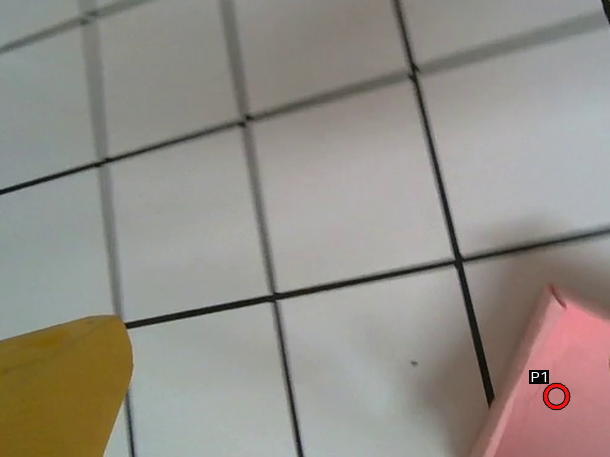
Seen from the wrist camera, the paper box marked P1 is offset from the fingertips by 87 mm to the right.
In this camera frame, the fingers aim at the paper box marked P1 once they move down.
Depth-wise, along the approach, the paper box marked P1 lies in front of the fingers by 82 mm.
